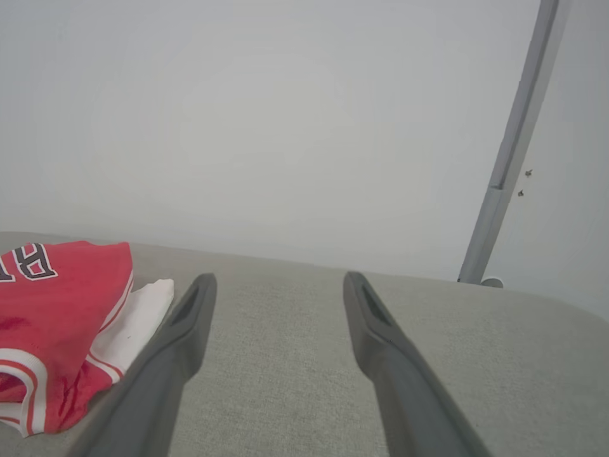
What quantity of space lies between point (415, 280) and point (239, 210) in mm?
355

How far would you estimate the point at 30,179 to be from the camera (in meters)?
0.65

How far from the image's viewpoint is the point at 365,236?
63.4 centimetres

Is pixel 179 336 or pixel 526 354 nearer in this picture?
pixel 179 336

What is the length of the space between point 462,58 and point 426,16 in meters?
0.08

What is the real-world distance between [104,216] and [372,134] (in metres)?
0.60

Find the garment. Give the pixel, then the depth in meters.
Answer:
(13, 305), 0.202 meters

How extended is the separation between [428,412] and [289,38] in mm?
554

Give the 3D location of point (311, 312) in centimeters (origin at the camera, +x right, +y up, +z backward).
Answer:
(0.8, -9.7, -36.6)

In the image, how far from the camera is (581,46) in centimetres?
50.2

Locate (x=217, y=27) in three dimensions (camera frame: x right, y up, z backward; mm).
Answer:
(-142, 331, -499)

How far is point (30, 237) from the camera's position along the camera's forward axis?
1.690 ft

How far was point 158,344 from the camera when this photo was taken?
0.250 ft

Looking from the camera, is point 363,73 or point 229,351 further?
point 363,73

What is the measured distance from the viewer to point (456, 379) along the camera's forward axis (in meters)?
0.29

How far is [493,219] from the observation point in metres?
0.64

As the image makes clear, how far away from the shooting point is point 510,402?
0.28m

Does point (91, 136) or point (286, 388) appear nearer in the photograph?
point (286, 388)
